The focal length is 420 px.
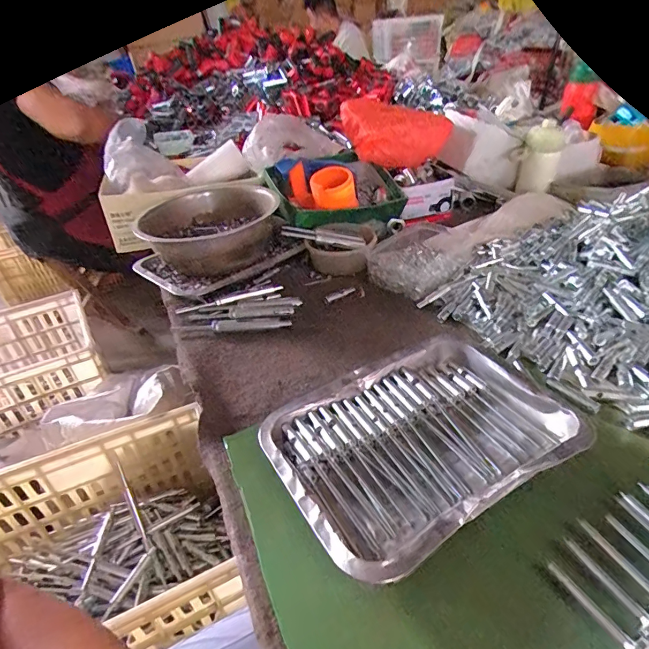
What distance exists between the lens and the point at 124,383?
38.93 inches

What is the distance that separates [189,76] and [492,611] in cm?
165.0

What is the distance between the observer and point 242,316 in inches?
23.12

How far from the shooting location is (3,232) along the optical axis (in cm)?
154.0

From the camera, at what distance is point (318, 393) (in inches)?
16.51

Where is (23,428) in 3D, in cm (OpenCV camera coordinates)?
(-70.7, 24.5, 99.3)

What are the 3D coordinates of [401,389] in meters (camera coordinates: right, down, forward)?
(0.078, 0.066, 0.429)

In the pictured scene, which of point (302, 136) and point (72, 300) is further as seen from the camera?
point (72, 300)

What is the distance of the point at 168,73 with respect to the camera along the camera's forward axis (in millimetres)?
1318

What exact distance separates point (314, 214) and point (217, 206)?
7.20 inches

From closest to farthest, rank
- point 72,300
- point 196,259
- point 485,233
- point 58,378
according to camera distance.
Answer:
point 196,259, point 485,233, point 58,378, point 72,300

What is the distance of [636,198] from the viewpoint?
0.652 metres

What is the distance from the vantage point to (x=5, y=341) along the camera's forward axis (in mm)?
1165

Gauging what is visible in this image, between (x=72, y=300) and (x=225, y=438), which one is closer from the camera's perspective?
(x=225, y=438)

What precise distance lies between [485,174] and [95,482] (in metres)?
0.977

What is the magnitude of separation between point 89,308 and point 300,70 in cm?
111.1

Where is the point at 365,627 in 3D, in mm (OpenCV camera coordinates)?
(27, 196, 272)

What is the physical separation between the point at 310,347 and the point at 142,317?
1.162 metres

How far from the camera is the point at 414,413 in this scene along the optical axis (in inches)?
16.04

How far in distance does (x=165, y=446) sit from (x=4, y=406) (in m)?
0.413

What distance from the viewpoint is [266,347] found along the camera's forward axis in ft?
1.772

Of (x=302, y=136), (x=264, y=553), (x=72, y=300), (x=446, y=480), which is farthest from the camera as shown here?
(x=72, y=300)

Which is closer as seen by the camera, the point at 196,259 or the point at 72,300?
the point at 196,259
